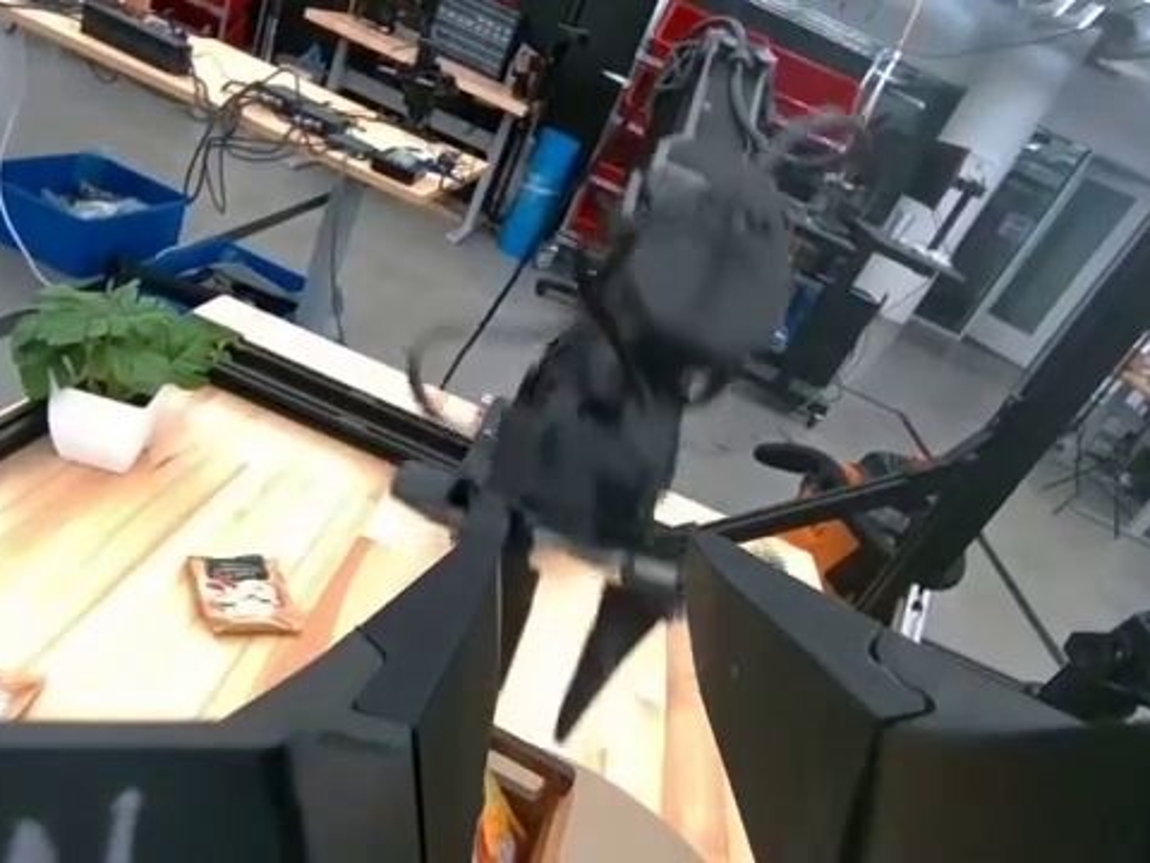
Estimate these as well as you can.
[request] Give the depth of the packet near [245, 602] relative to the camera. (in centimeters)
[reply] about 52.3cm
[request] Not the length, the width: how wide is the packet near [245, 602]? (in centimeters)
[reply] about 6.1cm
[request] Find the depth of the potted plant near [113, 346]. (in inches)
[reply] about 20.7in
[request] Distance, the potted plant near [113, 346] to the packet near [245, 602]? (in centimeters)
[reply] about 19.6cm
